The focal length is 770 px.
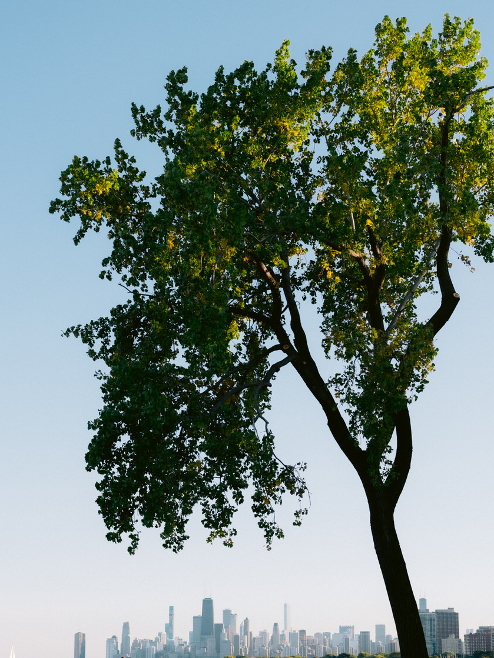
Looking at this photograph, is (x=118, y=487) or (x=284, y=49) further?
(x=284, y=49)

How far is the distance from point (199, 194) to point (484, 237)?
1047 cm

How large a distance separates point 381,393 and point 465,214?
6.55 m

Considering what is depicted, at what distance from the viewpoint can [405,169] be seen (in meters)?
25.3

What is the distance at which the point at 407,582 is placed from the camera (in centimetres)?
2292

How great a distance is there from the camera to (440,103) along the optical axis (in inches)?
999

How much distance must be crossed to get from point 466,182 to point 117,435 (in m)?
13.8

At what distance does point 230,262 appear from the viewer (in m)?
23.0

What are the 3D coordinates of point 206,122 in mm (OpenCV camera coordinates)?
(-1335, -6872, 26112)

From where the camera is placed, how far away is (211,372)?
22.0 meters

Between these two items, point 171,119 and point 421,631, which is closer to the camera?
point 421,631

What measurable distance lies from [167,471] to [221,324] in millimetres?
4930

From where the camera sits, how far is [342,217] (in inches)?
1000

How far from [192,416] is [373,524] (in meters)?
6.52

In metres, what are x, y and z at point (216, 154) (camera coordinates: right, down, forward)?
(-1.00, -5.68, 25.61)

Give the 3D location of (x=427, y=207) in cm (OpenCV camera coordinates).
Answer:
(613, -411, 2654)

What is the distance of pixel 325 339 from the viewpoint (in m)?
29.2

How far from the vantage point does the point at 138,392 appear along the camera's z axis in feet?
72.6

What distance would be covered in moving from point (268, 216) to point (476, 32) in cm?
996

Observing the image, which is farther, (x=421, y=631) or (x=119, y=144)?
(x=119, y=144)

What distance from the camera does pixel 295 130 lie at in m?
26.9
